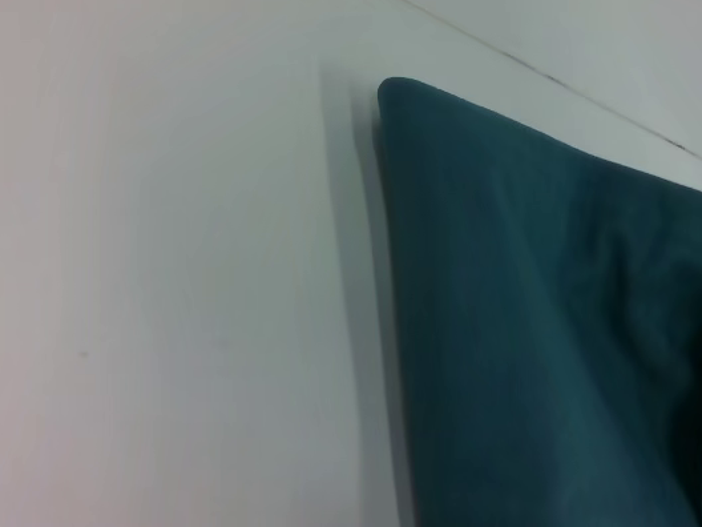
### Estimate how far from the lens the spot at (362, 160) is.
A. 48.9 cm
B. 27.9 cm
B

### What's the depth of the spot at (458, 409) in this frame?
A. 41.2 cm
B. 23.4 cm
B

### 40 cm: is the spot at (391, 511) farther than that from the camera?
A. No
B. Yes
A

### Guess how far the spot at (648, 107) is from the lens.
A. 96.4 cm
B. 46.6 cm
B

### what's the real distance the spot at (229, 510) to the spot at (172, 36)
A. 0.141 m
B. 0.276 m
A

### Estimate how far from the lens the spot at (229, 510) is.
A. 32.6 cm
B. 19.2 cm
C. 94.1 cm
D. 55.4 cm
B

